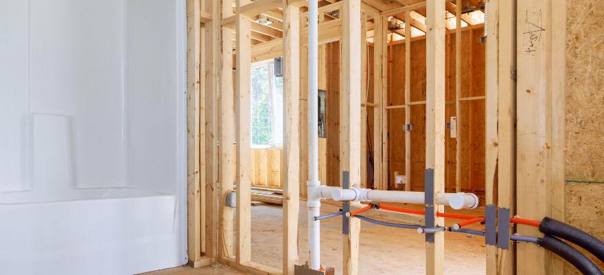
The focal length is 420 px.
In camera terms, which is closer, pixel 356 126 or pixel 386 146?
pixel 356 126

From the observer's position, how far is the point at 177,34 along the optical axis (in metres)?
3.04

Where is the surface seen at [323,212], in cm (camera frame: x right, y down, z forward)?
(28, 97, 538)

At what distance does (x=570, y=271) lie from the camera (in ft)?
4.97

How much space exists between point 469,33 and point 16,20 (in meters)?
6.20

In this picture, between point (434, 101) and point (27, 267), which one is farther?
point (27, 267)

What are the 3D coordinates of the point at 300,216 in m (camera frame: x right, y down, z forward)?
(-0.02, 0.98, 5.19)

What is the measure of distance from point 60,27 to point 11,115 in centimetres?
79

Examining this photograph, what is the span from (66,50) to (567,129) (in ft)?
11.3

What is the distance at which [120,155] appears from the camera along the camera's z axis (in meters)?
3.55

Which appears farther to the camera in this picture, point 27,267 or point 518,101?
point 27,267

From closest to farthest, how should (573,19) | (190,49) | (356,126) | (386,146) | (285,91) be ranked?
(573,19) < (356,126) < (285,91) < (190,49) < (386,146)

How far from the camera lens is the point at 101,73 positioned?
3.50 m

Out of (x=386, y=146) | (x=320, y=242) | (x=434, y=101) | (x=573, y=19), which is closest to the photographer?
(x=573, y=19)

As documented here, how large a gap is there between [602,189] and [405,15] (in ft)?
17.6

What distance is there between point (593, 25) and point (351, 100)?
106 cm

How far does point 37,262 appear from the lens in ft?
8.10

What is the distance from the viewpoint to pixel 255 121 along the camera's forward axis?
29.9 ft

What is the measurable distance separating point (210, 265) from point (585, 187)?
240 cm

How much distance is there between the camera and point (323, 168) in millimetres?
6562

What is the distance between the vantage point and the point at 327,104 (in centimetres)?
706

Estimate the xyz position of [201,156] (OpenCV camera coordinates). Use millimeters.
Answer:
(-743, 139, 3074)

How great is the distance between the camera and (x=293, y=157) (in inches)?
101
